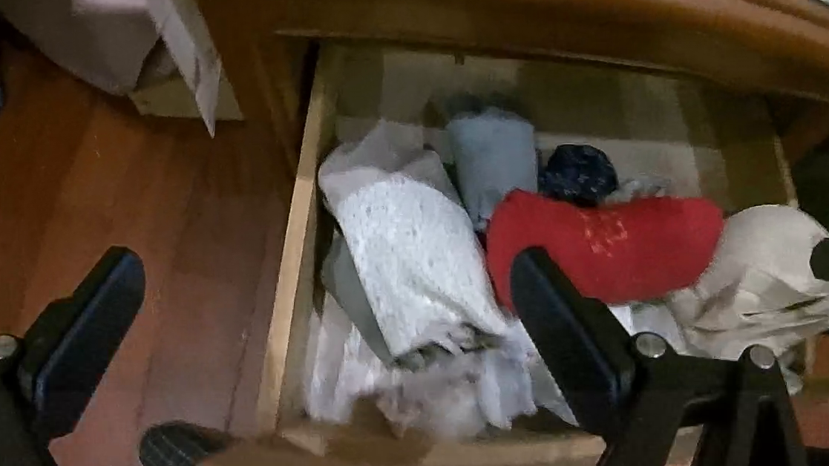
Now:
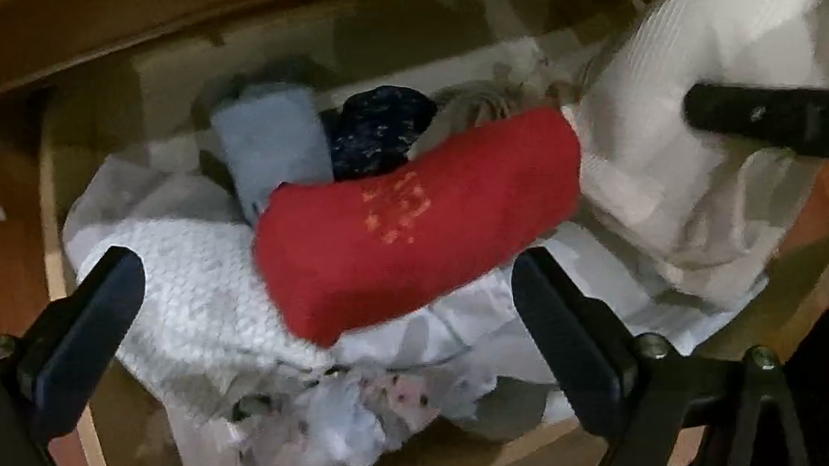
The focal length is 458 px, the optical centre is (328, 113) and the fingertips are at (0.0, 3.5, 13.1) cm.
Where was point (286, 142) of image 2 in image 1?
[512, 160]
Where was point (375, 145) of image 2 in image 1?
[575, 187]
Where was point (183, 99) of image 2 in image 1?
[418, 96]
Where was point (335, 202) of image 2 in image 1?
[563, 213]
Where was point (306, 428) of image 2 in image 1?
[473, 380]
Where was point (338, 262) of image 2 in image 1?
[560, 253]
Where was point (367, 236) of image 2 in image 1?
[584, 243]
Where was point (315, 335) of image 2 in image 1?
[514, 306]
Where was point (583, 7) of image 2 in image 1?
[734, 135]
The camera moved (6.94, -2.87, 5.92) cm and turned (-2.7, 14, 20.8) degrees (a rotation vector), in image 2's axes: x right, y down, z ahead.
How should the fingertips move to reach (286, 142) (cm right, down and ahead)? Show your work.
In image 1: (512, 160)
Lens distortion: too large to triangulate
Estimated depth ≈ 23.0 cm
Right of the camera = (x - centre x) × depth / focal length = (286 - 328) × 23.0 / 458 = -2.1 cm
Down from the camera = (y - centre y) × depth / focal length = (142 - 113) × 23.0 / 458 = 1.5 cm
Offset = (right, down, depth) - fingertips = (-2.1, 1.5, 23.0) - (0.0, 3.5, 13.1) = (-2.1, -2.0, 9.9) cm
If I closed now, would that point be between the fingertips? no
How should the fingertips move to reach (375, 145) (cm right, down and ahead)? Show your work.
In image 1: (575, 187)
Lens distortion: too large to triangulate
Estimated depth ≈ 23.2 cm
Right of the camera = (x - centre x) × depth / focal length = (375 - 328) × 23.2 / 458 = 2.4 cm
Down from the camera = (y - centre y) × depth / focal length = (145 - 113) × 23.2 / 458 = 1.6 cm
Offset = (right, down, depth) - fingertips = (2.4, 1.6, 23.2) - (0.0, 3.5, 13.1) = (2.4, -1.9, 10.1) cm
If I closed now, would that point be between the fingertips? no
